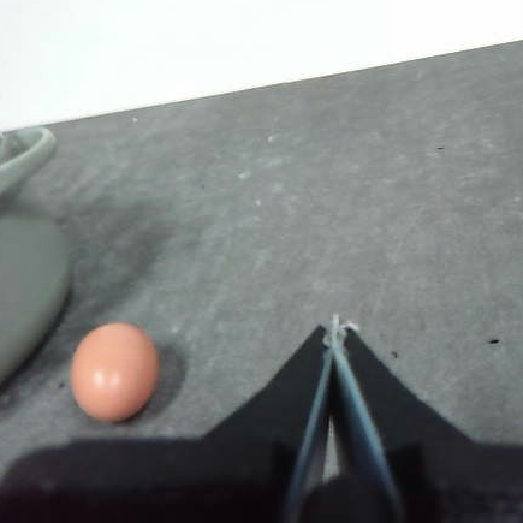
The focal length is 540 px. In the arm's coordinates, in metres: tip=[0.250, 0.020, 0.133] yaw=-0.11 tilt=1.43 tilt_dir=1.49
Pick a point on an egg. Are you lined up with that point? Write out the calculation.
Egg: pixel (114, 370)
Going straight down, the gripper lands: below the picture
Gap right in the picture ≈ -0.129 m
Gap up in the picture ≈ 0.100 m
Picture right, in the arm's axes = (cos(yaw), sin(yaw)) = (cos(-0.11), sin(-0.11)) = (0.994, -0.110)
Picture up, in the arm's axes = (-sin(yaw), cos(yaw)) = (0.110, 0.994)
Move = gap right · picture right + gap up · picture up = -0.129 · (0.994, -0.110) + 0.100 · (0.110, 0.994) = (-0.117, 0.114) m
New position = tip + move = (0.250, 0.020) + (-0.117, 0.114) = (0.133, 0.134) m
Length of the move = √((-0.117)² + 0.114²) = 0.163 m
Lined up (within 0.02 m)? 0.163 ≥ 0.02, so no
